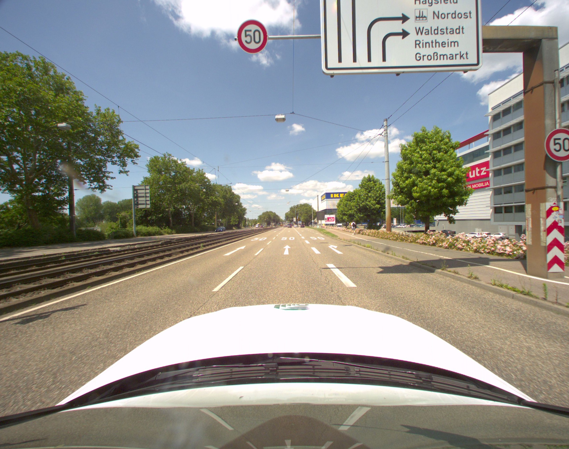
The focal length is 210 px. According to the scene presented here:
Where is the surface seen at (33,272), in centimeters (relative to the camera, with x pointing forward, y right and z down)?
(872, -1045, 200)

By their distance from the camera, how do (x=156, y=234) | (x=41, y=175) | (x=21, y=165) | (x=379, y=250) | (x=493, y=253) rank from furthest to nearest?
(x=156, y=234) → (x=21, y=165) → (x=41, y=175) → (x=379, y=250) → (x=493, y=253)

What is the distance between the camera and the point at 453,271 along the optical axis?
248 inches

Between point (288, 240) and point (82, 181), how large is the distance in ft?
65.7

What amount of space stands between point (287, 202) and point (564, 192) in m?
54.0

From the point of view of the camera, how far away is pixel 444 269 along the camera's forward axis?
6386 mm

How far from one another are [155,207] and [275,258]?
4277 centimetres

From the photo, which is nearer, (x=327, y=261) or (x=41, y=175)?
(x=327, y=261)

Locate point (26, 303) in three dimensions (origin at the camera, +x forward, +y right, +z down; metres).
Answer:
(4.24, -5.21, 1.57)

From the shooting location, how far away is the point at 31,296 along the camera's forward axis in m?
5.17

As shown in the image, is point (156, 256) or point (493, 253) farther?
point (156, 256)

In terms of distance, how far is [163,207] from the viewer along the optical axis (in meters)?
43.9

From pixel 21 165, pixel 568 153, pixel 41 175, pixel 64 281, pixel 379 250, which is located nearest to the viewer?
pixel 568 153

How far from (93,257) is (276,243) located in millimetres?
11589

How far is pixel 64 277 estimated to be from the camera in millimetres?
7377

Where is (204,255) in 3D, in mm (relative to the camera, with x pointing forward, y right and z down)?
(11519, -4549, 1749)

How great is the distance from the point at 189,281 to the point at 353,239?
48.8 ft

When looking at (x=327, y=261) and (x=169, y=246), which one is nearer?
(x=327, y=261)

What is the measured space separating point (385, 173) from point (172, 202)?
43.7m

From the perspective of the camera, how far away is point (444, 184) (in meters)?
12.3

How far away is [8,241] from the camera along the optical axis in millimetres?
17250

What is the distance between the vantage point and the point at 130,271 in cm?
808

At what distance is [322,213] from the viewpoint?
64.9 meters
